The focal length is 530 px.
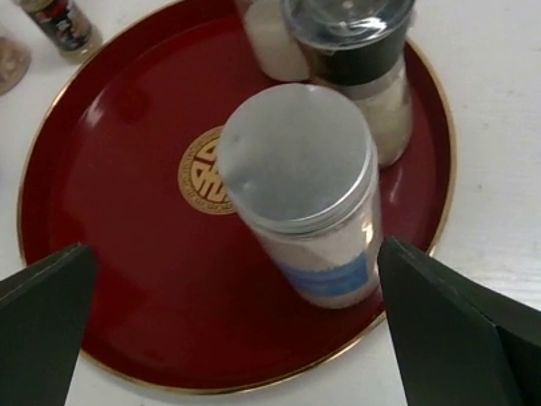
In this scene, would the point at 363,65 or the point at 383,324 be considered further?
the point at 383,324

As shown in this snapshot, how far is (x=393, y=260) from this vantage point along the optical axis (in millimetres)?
136

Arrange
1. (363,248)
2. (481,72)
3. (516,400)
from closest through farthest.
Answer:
(516,400)
(363,248)
(481,72)

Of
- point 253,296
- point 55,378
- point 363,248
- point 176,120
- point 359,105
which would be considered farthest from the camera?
point 176,120

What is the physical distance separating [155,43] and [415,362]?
0.374 metres

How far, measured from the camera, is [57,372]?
4.76 inches

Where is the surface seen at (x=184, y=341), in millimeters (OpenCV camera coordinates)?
(-53, 86, 325)

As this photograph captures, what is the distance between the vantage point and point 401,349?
5.15 inches

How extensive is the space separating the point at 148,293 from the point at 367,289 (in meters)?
0.144

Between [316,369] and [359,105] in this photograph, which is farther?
[316,369]

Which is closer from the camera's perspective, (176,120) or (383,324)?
(383,324)

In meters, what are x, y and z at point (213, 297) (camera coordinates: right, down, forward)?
(-0.036, 0.060, 0.333)

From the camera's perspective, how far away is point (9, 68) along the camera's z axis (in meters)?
0.448

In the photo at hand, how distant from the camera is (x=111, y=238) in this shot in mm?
367

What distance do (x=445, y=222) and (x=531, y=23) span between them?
0.174m

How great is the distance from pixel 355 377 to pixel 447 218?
10.3 centimetres

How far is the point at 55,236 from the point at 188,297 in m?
0.118

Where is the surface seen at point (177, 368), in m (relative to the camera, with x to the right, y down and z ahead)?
(-0.056, 0.100, 0.318)

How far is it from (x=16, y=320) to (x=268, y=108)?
0.125 meters

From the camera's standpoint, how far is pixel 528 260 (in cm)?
30.4

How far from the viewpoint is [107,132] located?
0.407 m

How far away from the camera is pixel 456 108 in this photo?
35.2 centimetres

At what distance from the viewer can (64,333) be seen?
0.125 metres
